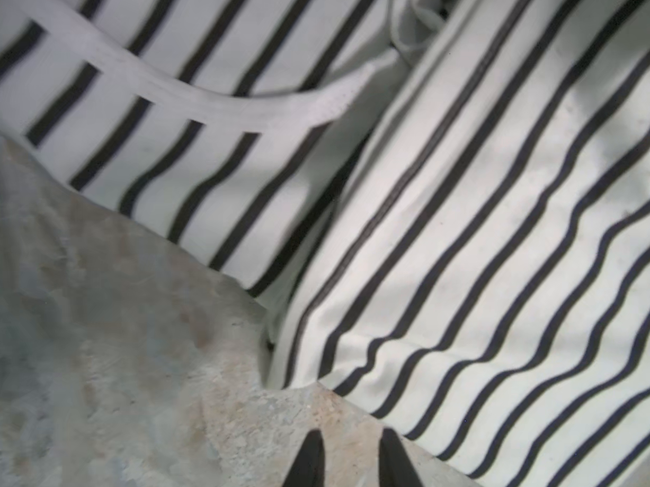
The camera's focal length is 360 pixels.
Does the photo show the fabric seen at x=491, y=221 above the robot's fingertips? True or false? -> True.
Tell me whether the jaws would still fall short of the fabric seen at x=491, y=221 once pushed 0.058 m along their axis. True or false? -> True.
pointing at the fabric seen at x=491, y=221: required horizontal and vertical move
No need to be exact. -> Move 0.06 m right and 0.03 m up.
